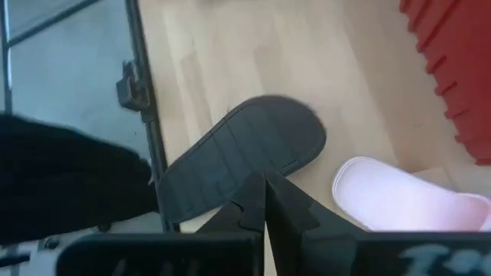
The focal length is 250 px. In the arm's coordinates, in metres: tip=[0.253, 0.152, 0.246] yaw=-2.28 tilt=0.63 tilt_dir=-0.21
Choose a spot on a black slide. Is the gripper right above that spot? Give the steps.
Black slide: pixel (266, 137)
Where the gripper would land: (314, 183)
Gap right in the picture ≈ -0.045 m
Gap up in the picture ≈ 0.052 m
Picture right, in the arm's axes = (cos(yaw), sin(yaw)) = (cos(-2.28), sin(-2.28)) = (-0.651, -0.759)
Picture up, in the arm's axes = (-sin(yaw), cos(yaw)) = (0.759, -0.651)
Move = gap right × picture right + gap up × picture up = -0.045 × (-0.651, -0.759) + 0.052 × (0.759, -0.651) = (0.069, 0.000) m
Target = tip + move = (0.253, 0.152) + (0.069, 0.000) = (0.322, 0.152) m
Length of the move = √(0.069² + 0.000²) = 0.069 m
Lined up (within 0.02 m)? 0.069 ≥ 0.02, so no
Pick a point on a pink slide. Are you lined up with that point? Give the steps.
Pink slide: pixel (389, 199)
Where the gripper would land: (314, 183)
Gap right in the picture ≈ 0.085 m
Gap up in the picture ≈ -0.019 m
Picture right, in the arm's axes = (cos(yaw), sin(yaw)) = (cos(-2.28), sin(-2.28)) = (-0.651, -0.759)
Picture up, in the arm's axes = (-sin(yaw), cos(yaw)) = (0.759, -0.651)
Move = gap right × picture right + gap up × picture up = 0.085 × (-0.651, -0.759) + (-0.019) × (0.759, -0.651) = (-0.070, -0.052) m
Target = tip + move = (0.253, 0.152) + (-0.070, -0.052) = (0.183, 0.100) m
Length of the move = √((-0.070)² + (-0.052)²) = 0.087 m
Lined up (within 0.02 m)? 0.087 ≥ 0.02, so no
